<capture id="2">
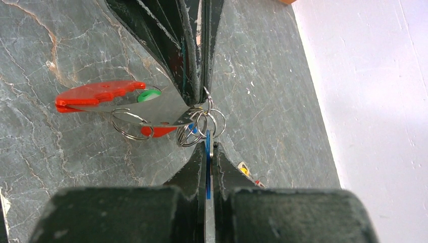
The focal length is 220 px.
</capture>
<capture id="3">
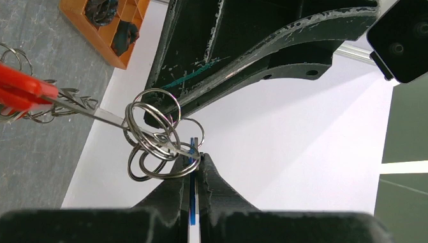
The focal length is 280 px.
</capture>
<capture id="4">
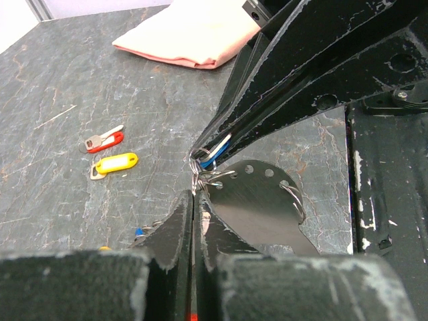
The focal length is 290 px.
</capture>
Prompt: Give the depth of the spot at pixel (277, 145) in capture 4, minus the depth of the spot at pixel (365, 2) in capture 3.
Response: 16.8 centimeters.

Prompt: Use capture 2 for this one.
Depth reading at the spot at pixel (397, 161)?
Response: About 57.4 centimeters.

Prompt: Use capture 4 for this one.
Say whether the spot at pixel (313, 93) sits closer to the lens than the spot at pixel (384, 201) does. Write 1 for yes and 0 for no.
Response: 1

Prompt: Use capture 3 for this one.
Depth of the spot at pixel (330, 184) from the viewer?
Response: About 89.8 centimeters.

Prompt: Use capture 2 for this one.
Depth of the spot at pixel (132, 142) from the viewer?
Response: About 21.7 centimeters.

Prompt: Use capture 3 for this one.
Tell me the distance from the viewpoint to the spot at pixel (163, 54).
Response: About 13.3 centimeters.

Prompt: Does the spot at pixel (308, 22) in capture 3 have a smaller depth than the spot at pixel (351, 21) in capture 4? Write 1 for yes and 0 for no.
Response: 0

